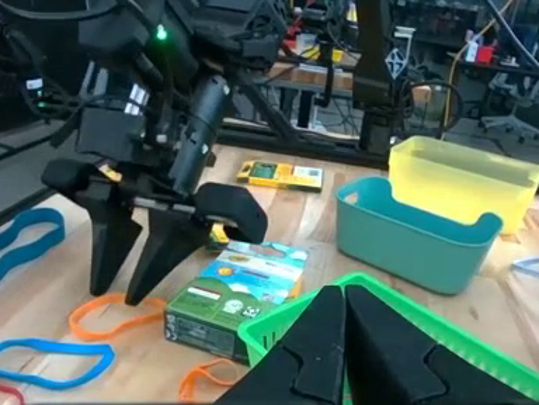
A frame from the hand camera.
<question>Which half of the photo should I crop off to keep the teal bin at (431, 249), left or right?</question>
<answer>left</answer>
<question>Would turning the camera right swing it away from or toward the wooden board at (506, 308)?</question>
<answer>toward</answer>
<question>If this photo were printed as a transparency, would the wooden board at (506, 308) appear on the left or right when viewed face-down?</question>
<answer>left</answer>
